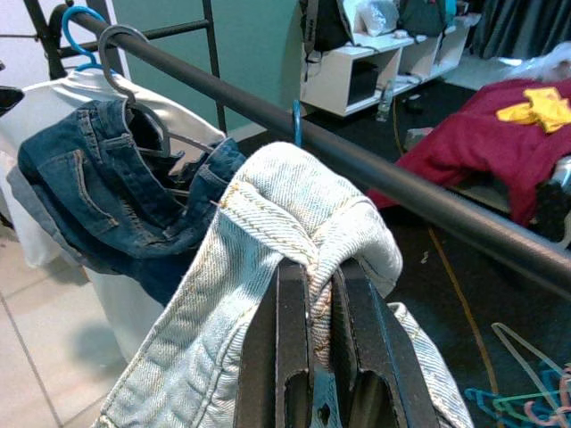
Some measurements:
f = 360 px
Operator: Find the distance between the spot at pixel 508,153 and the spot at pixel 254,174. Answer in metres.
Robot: 1.135
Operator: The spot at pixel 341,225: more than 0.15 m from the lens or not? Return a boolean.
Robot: False
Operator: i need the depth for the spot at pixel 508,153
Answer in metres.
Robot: 1.028
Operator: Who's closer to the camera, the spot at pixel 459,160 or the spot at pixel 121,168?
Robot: spot at pixel 121,168
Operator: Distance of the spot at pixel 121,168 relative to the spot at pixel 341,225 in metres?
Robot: 0.346
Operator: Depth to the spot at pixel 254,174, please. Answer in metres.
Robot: 0.112
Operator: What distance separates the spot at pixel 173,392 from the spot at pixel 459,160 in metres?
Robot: 1.125
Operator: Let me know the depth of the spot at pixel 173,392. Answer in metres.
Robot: 0.120
